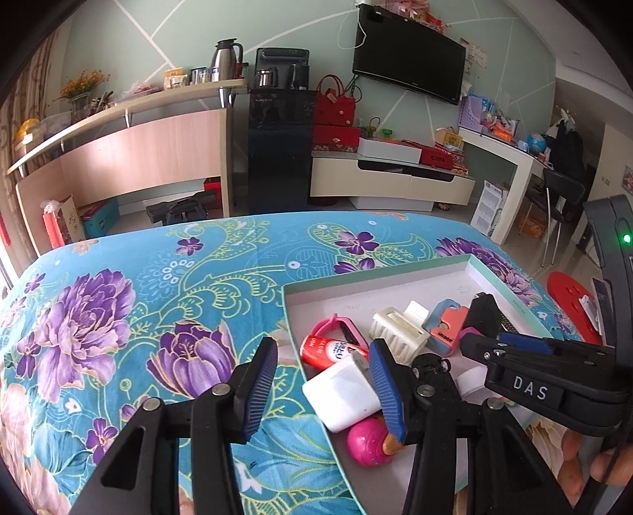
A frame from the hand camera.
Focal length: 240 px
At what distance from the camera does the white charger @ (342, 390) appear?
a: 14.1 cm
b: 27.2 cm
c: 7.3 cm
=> a
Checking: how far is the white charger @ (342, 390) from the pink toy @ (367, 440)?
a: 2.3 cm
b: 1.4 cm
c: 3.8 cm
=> c
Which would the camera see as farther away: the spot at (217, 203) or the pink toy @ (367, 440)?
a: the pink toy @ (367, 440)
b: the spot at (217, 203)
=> b
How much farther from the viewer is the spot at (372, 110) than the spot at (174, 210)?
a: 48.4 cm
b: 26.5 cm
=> a
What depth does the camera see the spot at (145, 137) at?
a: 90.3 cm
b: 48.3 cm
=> a
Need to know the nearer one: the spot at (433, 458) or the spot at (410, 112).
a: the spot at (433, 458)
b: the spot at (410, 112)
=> a
